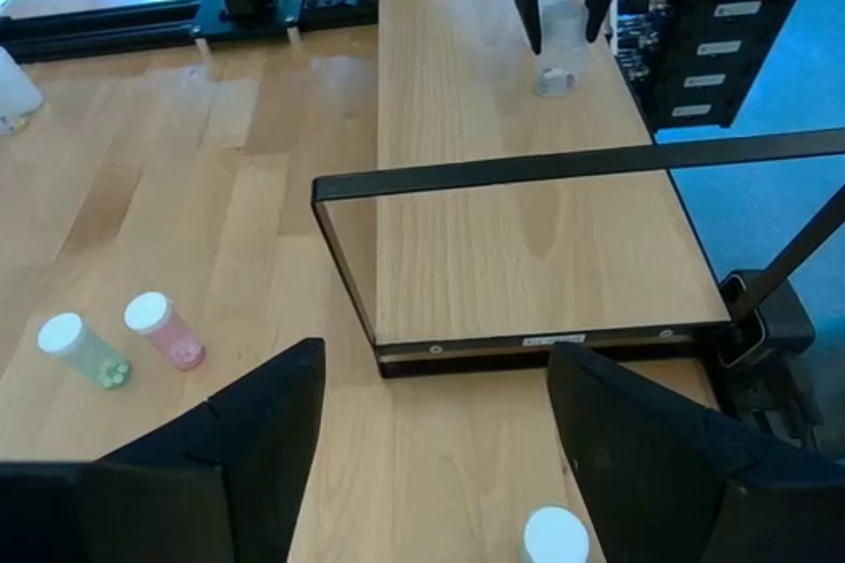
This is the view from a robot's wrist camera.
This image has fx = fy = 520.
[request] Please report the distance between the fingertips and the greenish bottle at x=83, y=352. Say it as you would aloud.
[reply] Two hundred ninety-one millimetres
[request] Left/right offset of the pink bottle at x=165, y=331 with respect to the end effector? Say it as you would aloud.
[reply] Left by one hundred fifty-one millimetres
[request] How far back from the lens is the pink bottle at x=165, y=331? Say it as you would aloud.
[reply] Three hundred twenty-two millimetres
